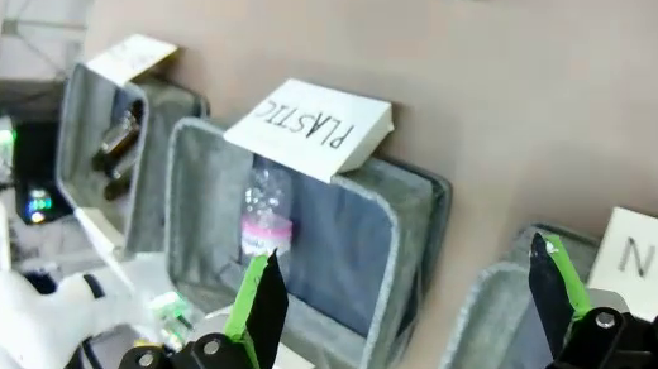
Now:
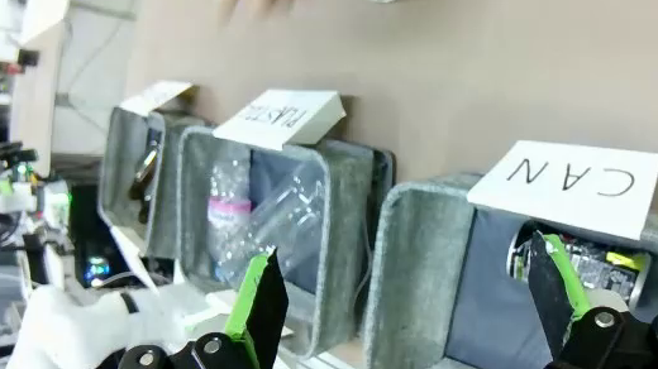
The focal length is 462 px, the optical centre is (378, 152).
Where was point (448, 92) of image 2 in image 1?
[533, 128]
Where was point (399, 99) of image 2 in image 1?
[464, 119]
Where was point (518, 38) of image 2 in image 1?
[632, 87]
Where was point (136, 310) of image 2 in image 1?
[101, 294]
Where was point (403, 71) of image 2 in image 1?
[472, 86]
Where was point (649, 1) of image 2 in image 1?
out of view
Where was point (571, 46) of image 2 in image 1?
out of view
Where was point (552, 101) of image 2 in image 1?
out of view
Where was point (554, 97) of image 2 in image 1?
out of view
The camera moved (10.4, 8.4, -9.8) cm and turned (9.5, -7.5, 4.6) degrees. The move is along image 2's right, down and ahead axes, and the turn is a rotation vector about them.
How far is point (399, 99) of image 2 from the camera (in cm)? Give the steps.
Match in image 1: (464, 119)
Lens distortion: small
Without the rotation = (464, 119) rotated by (-9.5, 7.5, -4.6) degrees = (529, 186)
Parallax in x = 529 - 399 = 130 px
Pixels from centre = 529 - 378 = 151 px
Depth = (focal length · move right - pixels from centre · move ahead) / parallax = (462 · 10.4 - 151 · (-9.8)) / 130 = (4804.8 - (-1479.8)) / 130 = 6284.6 / 130 = 48.3 cm
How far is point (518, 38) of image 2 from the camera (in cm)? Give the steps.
Match in image 1: (632, 87)
Lens distortion: too large to triangulate
Estimated depth ≈ 38.2 cm
